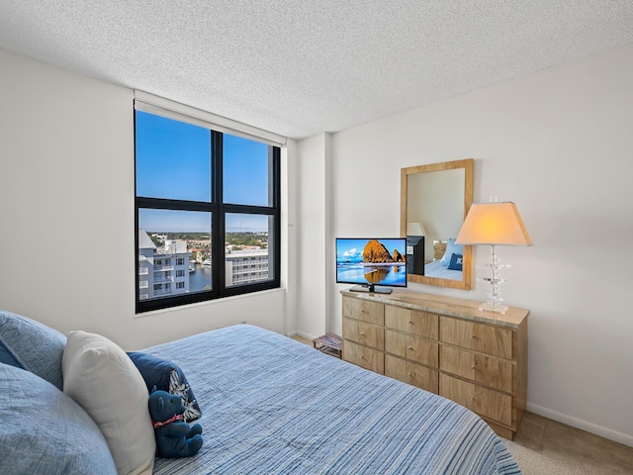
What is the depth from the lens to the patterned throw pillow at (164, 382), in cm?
124.1
